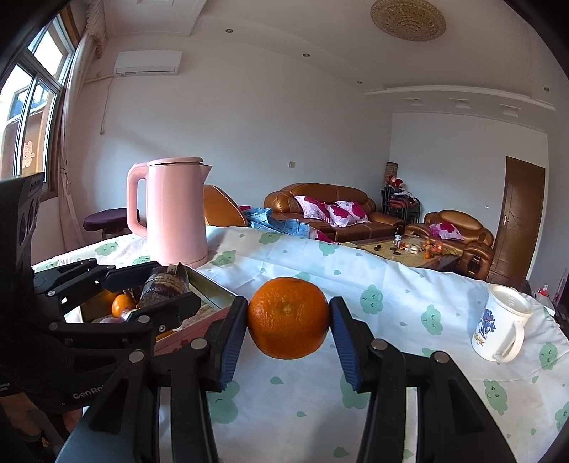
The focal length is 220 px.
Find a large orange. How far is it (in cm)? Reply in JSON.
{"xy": [289, 312], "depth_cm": 10.2}
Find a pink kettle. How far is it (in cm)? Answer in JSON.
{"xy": [174, 230], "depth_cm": 38.8}
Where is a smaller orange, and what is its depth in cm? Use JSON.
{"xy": [121, 302], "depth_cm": 23.0}
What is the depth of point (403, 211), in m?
3.501
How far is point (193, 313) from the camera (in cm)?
13.7
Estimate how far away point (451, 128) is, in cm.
281.3
